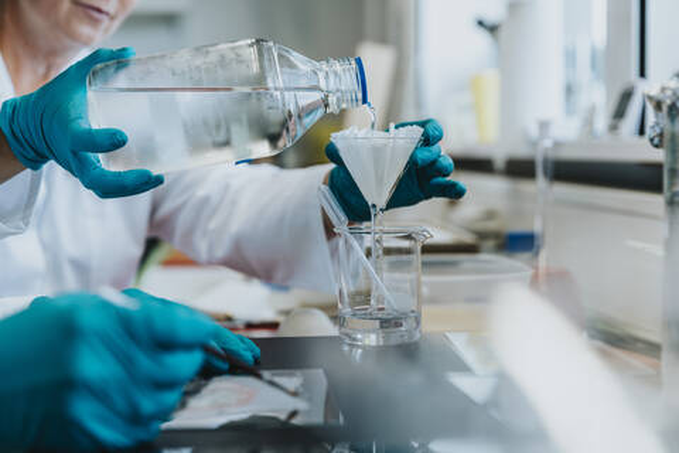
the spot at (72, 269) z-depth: 128 cm.
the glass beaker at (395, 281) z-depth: 88 cm.
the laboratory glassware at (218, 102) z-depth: 88 cm.
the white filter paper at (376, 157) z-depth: 85 cm.
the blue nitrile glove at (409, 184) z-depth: 97 cm.
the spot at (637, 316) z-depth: 117 cm.
